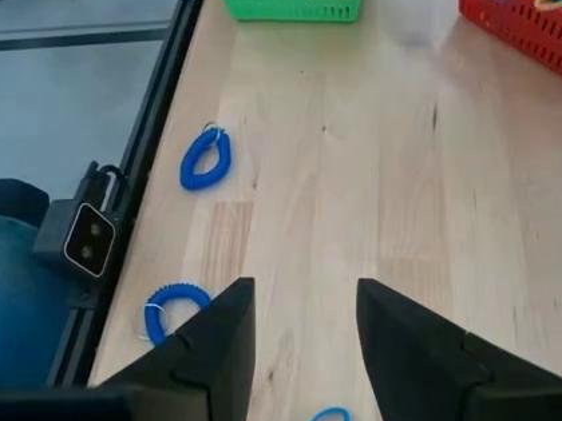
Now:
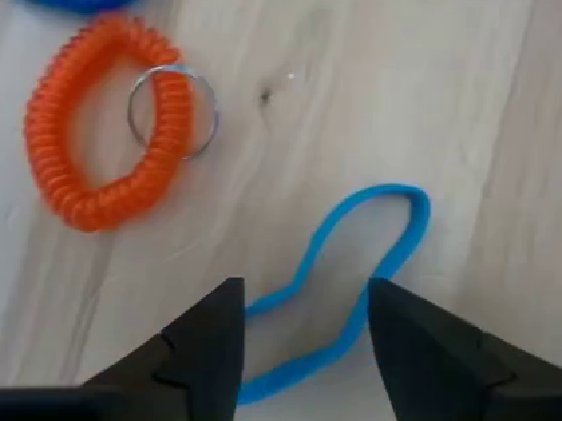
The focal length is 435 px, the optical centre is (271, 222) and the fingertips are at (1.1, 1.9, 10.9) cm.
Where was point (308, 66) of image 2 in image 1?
[287, 357]
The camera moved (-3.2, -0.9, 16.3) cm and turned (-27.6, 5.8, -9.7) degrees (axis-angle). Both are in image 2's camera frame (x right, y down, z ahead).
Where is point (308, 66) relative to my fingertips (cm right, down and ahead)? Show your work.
Match in image 1: (287, 357)
Lens distortion: small
Without the rotation = (287, 357) rotated by (27.6, -5.8, 9.7) degrees = (238, 140)
Parallax in y = 140 - 66 = 74 px
Pixels from centre = 140 - 222 = -82 px
Depth = (focal length * move down - pixels from centre * move ahead) / parallax = (435 * (-0.9) - (-82) * 16.3) / 74 = (-391.5 - (-1336.6)) / 74 = 945.1 / 74 = 12.8 cm
Right of the camera = (x - centre x) * depth / focal length = (308 - 271) * 12.8 / 435 = 1.1 cm
Down from the camera = (y - centre y) * depth / focal length = (66 - 222) * 12.8 / 435 = -4.6 cm
From the fingertips = (right, down, depth) - fingertips = (1.1, -4.6, 12.8) - (1.1, 1.9, 10.9) = (0.0, -6.5, 1.9) cm
Between the fingers? no
